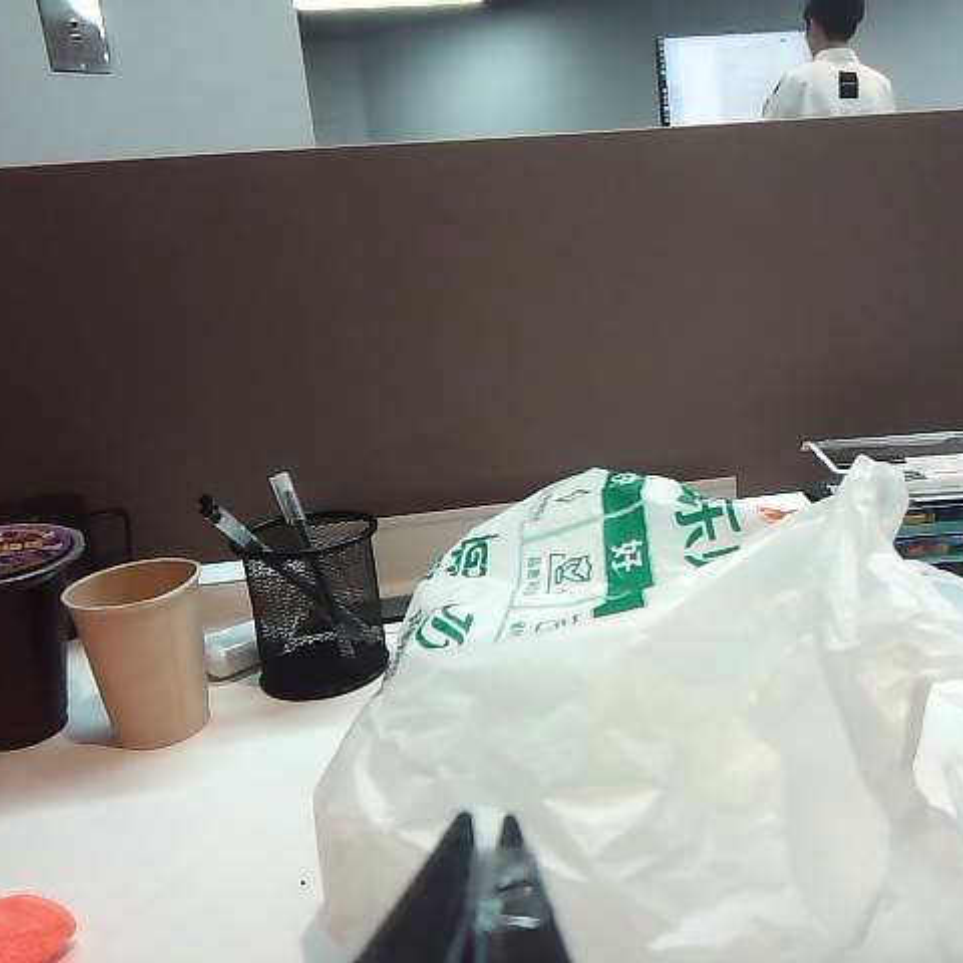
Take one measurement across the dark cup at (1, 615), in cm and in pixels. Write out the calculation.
Actual size ≈ 13.3 cm
Edges: (1, 524), (1, 751)
Size in pixels = 751 - 524 = 227 px
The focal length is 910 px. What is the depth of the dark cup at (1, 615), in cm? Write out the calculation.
Depth = focal length * actual size / size in pixels = 910 * 13.3 / 227 = 53.3 cm
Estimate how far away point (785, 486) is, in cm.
83.0
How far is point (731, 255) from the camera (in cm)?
76.3
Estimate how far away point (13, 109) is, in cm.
177.1
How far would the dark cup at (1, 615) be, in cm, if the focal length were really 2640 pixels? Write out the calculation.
Depth = focal length * actual size / size in pixels = 2640 * 13.3 / 227 = 154.7 cm
